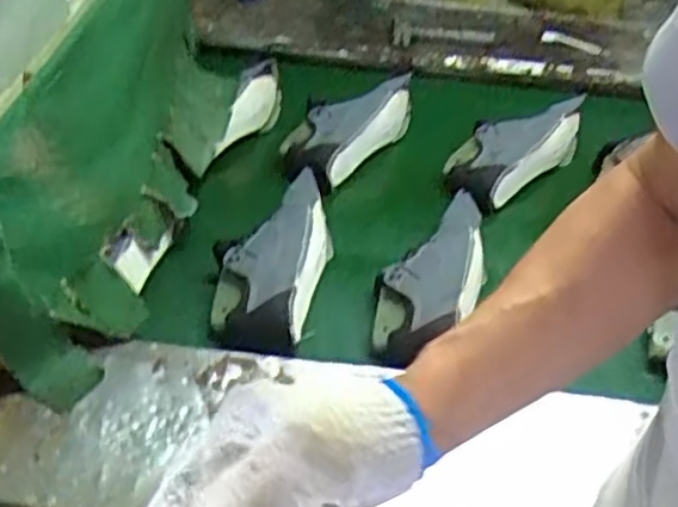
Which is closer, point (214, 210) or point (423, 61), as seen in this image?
point (214, 210)

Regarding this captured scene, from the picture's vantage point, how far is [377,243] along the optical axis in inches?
47.00

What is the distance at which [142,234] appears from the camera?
1.05m

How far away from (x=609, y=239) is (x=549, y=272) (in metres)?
0.04

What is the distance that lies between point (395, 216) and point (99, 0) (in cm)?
53.1

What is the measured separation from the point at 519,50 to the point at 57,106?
88.3 centimetres

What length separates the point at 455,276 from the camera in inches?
41.24

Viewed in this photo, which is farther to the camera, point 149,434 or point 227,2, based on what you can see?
point 227,2

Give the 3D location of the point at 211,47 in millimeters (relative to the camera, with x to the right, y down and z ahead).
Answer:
(-233, -379, 1452)

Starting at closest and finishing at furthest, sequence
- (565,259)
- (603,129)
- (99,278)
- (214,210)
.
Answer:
(565,259), (99,278), (214,210), (603,129)

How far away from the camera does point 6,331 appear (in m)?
0.86

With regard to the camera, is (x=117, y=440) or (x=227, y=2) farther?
(x=227, y=2)

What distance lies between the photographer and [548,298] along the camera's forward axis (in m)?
0.46

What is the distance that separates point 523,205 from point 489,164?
0.344ft

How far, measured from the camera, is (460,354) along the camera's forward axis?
437mm

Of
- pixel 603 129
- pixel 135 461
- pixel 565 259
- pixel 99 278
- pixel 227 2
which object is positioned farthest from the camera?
pixel 227 2

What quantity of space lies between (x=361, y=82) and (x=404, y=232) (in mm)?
375

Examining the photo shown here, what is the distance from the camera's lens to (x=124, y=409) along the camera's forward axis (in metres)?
0.90

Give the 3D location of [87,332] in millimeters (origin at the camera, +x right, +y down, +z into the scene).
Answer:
(-297, 93, 938)

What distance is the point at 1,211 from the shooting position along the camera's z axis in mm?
826

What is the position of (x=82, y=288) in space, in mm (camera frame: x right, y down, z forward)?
(-304, 41, 941)

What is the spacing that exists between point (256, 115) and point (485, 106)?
1.378ft

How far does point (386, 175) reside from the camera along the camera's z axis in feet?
4.30
